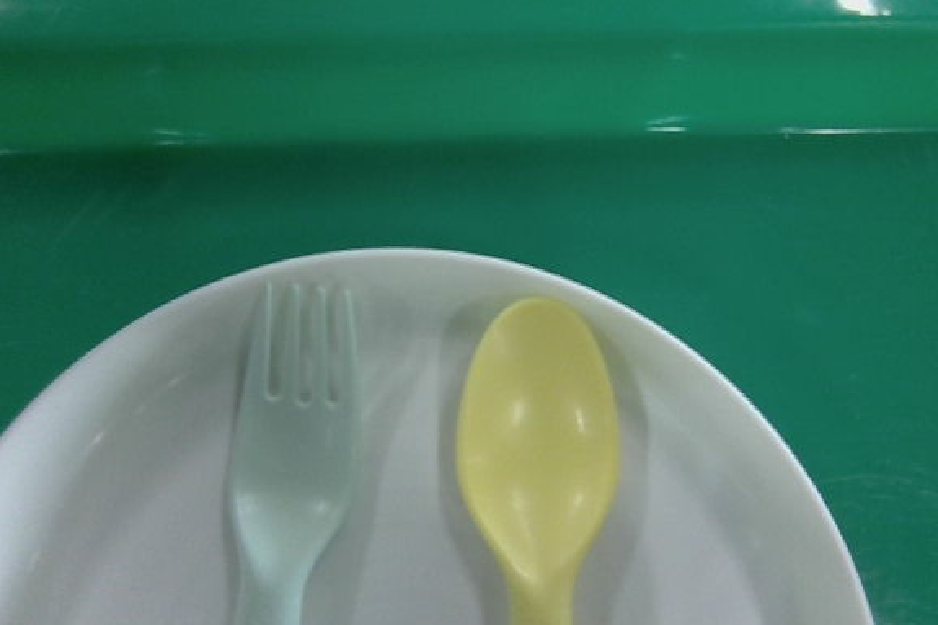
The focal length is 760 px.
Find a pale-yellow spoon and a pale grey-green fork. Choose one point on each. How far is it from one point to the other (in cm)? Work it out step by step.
Pale-yellow spoon: pixel (539, 449), depth ≈ 15.5 cm
Pale grey-green fork: pixel (292, 465), depth ≈ 15.8 cm
Difference in the image plane ≈ 5.2 cm
Depth difference = 15.8 - 15.5 = 0.3 cm
Straight-line distance = √(difference in the image plane² + depth difference²) = √(5.2² + 0.3²) = 5.2 cm
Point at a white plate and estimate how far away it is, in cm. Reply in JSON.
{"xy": [129, 563], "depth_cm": 15.8}
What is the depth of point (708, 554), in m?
0.159
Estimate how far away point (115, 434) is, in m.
0.158
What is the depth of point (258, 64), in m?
0.154
